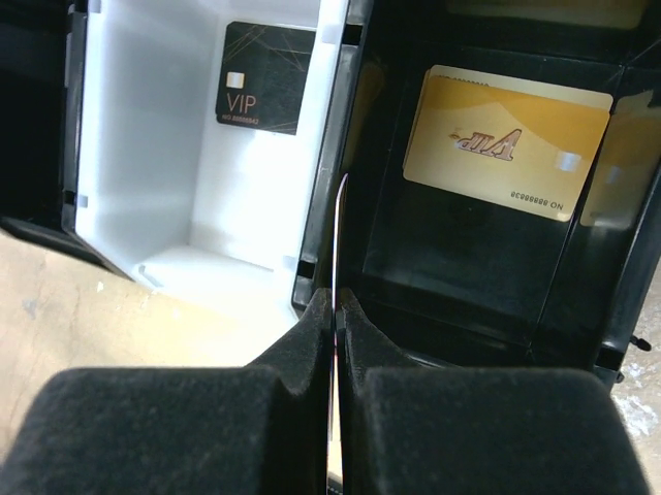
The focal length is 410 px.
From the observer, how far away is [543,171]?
0.645 feet

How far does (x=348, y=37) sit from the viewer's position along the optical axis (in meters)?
0.15

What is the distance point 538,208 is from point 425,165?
0.198 ft

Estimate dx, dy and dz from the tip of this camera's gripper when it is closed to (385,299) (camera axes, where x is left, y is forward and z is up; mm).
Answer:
(-29, 84, -11)

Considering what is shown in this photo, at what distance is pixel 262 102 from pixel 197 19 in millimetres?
55

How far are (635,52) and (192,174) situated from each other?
0.23 meters

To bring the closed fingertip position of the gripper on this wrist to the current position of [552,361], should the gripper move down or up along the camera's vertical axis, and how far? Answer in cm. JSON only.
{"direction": "down", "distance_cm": 3.5}

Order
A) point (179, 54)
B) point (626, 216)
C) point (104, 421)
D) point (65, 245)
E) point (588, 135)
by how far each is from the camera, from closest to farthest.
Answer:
point (104, 421) < point (626, 216) < point (588, 135) < point (179, 54) < point (65, 245)

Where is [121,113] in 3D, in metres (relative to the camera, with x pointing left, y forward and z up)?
(0.103, 0.191, 0.066)

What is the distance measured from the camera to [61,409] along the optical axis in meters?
0.03

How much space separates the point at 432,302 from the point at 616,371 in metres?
0.09

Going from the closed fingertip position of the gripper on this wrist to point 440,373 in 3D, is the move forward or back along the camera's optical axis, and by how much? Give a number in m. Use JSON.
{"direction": "back", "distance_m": 0.116}

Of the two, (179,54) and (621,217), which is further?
(179,54)

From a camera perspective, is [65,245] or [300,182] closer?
[300,182]

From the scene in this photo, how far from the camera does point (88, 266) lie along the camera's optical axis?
0.30m

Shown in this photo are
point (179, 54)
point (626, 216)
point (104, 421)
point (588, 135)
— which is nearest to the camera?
point (104, 421)

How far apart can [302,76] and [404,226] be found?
100mm

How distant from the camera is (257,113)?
0.23 m

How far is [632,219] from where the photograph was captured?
5.85 inches

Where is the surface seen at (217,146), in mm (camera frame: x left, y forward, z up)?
(74, 250, 66)

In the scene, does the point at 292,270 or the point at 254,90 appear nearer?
the point at 292,270

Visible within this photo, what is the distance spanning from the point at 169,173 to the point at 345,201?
0.12 m

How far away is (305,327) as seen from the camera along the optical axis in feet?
0.34

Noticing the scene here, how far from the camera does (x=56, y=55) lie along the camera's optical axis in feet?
0.89

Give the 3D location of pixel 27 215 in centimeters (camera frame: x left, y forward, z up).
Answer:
(21.4, 27.7, 2.6)

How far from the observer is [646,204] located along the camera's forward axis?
14.2cm

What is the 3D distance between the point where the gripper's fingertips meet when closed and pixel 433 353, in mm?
72
